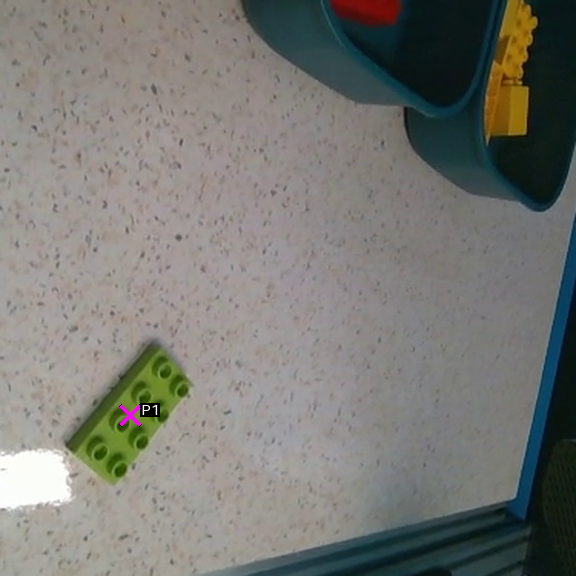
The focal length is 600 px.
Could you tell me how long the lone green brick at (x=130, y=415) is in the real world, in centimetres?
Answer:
6.4 centimeters
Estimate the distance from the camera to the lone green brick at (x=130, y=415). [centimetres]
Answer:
28.8 centimeters
